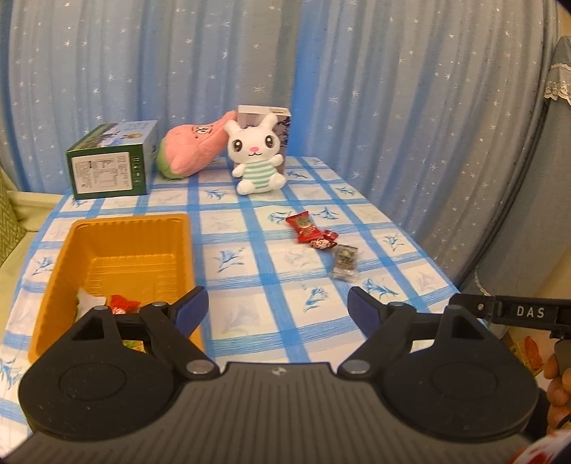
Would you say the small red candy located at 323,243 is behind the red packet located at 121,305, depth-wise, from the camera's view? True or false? True
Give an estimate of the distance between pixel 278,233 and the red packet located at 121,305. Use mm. Roughly 324 millimeters
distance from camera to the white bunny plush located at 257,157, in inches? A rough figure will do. Roughly 24 inches
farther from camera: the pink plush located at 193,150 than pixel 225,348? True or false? True
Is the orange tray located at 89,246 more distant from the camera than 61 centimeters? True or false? False
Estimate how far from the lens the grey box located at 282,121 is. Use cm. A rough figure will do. Roughly 64 centimeters
